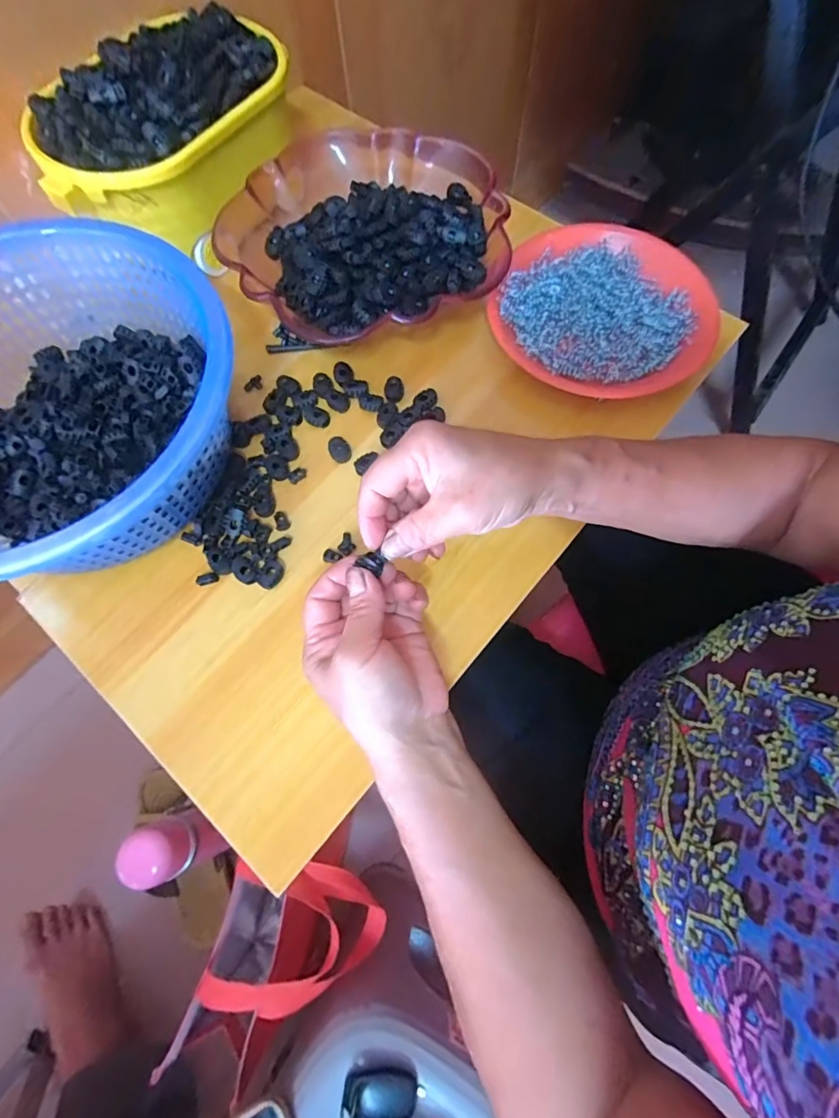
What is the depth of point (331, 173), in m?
0.42
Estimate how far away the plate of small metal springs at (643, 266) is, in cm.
42.8
